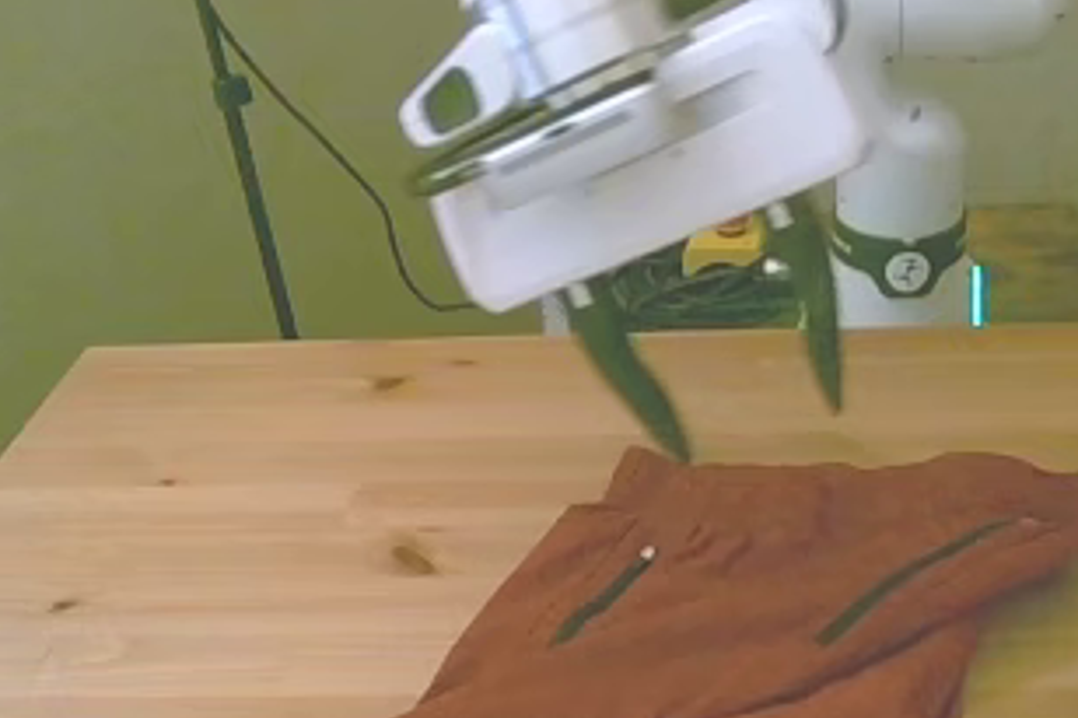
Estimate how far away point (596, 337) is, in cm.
64.1
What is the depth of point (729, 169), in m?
0.586
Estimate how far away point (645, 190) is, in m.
0.600
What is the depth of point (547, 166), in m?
0.613
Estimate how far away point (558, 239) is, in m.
0.621
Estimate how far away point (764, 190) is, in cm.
58.6
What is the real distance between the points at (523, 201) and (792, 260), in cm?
12.4
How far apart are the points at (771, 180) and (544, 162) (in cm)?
10.4
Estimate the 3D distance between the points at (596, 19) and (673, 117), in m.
0.053
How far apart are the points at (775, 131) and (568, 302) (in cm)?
12.9
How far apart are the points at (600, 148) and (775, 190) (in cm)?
8.0
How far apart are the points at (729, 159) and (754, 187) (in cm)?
1.6
